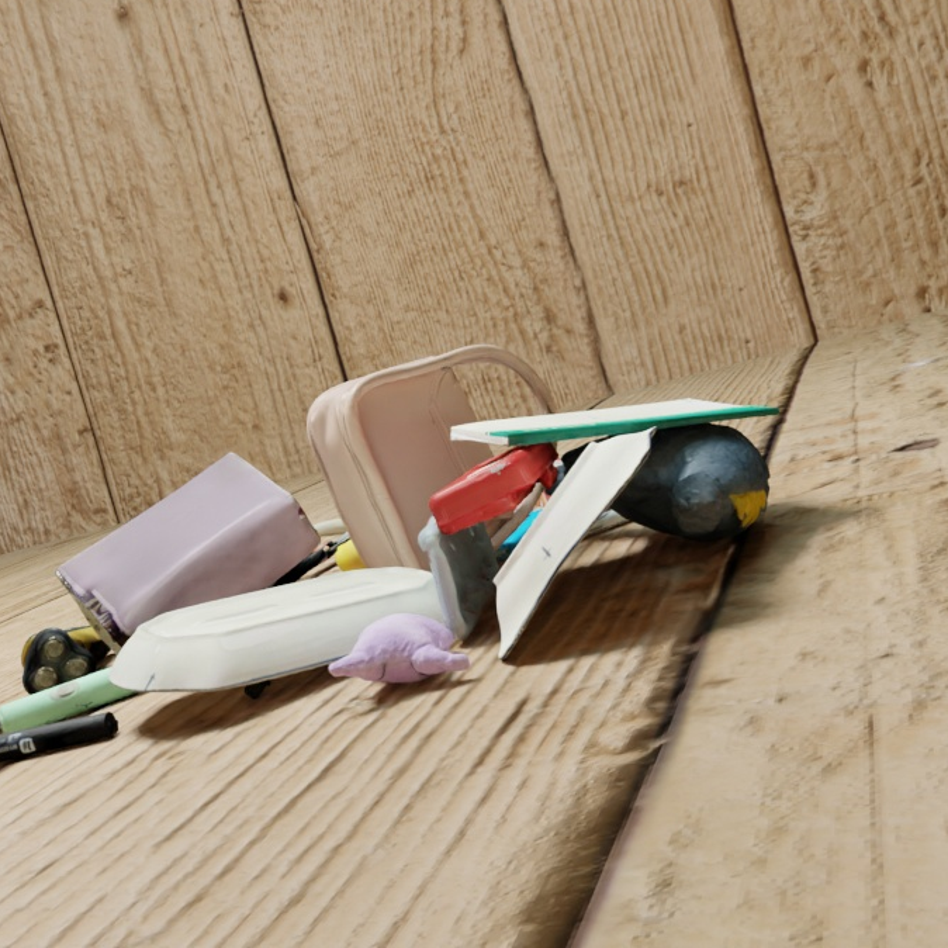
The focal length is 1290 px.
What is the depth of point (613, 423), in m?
0.970
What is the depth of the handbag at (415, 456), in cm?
112.3
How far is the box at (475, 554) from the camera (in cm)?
94.1
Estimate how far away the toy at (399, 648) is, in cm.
81.2
